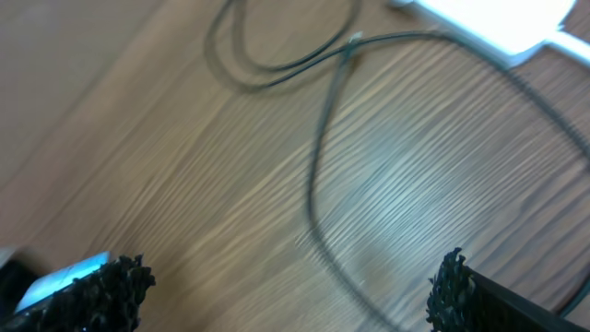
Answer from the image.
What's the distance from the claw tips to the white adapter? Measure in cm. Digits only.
26.5

